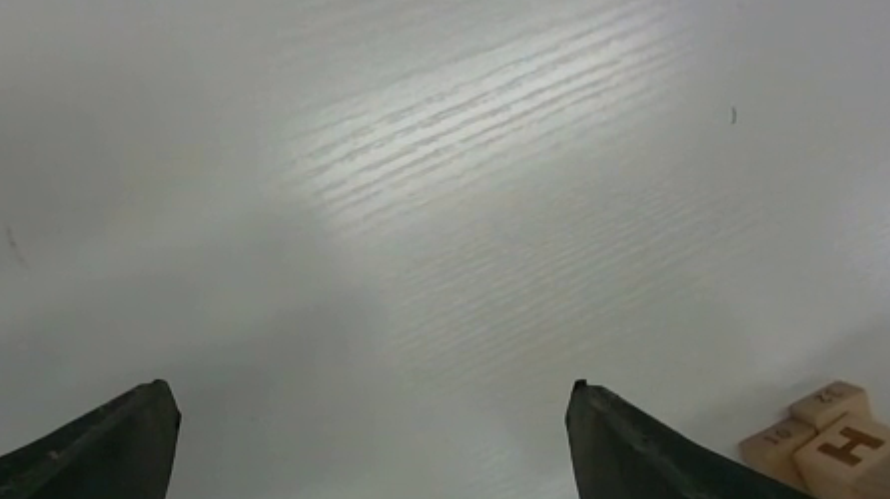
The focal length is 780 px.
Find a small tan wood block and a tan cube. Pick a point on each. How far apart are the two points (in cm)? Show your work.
Small tan wood block: at (867, 468), depth ≈ 27.0 cm
Tan cube: at (823, 408), depth ≈ 30.1 cm
Gap across the image ≈ 1.7 cm
Depth gap = 30.1 - 27.0 = 3.1 cm
Total distance = √(gap across the image² + depth gap²) = √(1.7² + 3.1²) = 3.5 cm
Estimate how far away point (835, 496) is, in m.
0.28
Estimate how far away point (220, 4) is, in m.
0.24
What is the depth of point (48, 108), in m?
0.23
